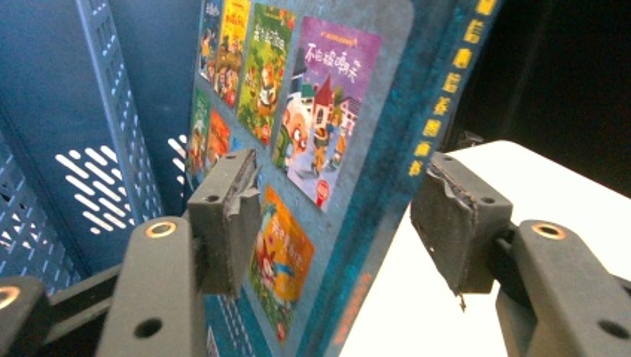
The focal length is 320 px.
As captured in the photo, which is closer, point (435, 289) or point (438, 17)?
point (438, 17)

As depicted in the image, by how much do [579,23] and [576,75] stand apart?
0.569 feet

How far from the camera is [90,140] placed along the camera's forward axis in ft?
0.829

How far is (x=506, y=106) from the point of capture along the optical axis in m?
1.395

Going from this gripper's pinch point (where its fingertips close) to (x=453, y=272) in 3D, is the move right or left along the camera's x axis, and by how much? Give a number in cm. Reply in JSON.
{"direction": "right", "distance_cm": 2.6}

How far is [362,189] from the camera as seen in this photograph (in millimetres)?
83

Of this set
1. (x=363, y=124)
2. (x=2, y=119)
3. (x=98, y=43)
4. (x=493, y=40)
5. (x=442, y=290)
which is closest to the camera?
(x=363, y=124)

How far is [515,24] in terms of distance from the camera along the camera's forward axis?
4.203 ft

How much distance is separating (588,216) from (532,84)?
1.087 metres

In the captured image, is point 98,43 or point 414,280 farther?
point 414,280

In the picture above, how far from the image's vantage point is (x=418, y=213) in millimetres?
101

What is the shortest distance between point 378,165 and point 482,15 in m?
0.036

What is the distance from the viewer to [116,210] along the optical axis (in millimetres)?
295

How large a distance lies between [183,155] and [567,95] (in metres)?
1.409

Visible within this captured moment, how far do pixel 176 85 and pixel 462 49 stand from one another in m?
0.238

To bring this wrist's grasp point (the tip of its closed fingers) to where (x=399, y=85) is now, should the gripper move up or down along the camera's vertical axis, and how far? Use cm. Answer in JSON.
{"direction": "up", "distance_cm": 2.3}

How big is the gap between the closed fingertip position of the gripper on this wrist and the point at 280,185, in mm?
23

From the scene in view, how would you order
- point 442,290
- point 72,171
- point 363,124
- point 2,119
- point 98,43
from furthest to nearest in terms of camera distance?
point 442,290 → point 72,171 → point 2,119 → point 98,43 → point 363,124

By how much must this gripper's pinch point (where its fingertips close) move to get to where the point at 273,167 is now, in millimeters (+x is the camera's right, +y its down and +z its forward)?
(-25, -6, 5)

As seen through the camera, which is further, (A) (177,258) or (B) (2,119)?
(B) (2,119)

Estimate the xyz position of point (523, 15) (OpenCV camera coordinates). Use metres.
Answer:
(0.812, -0.639, 1.253)

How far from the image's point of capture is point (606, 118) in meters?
1.087

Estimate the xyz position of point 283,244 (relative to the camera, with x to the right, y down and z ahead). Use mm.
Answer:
(-12, 25, 122)

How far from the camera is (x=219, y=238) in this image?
0.078 m

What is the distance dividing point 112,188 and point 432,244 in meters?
0.284

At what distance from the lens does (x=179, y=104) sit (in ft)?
0.855

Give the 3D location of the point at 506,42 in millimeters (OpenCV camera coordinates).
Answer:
(791, -564, 1326)
